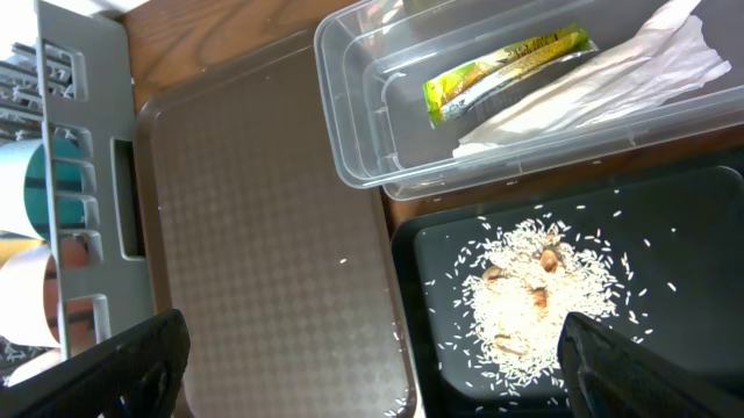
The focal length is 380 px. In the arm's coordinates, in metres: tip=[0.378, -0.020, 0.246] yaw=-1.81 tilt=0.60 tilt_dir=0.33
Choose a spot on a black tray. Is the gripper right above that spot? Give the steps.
Black tray: at (682, 196)
Going straight down, the gripper lands at: (468, 265)
Gap right in the picture ≈ 0.156 m
Gap up in the picture ≈ 0.056 m
Picture right, in the arm's axes = (cos(yaw), sin(yaw)) = (cos(-1.81), sin(-1.81)) = (-0.237, -0.972)
Picture up, in the arm's axes = (-sin(yaw), cos(yaw)) = (0.972, -0.237)
Move = gap right · picture right + gap up · picture up = 0.156 · (-0.237, -0.972) + 0.056 · (0.972, -0.237) = (0.017, -0.165) m
Target = tip + move = (0.378, -0.020) + (0.017, -0.165) = (0.395, -0.185) m
Distance to move = √(0.017² + (-0.165)²) = 0.166 m
Lined up (within 0.02 m)? 0.166 ≥ 0.02, so no
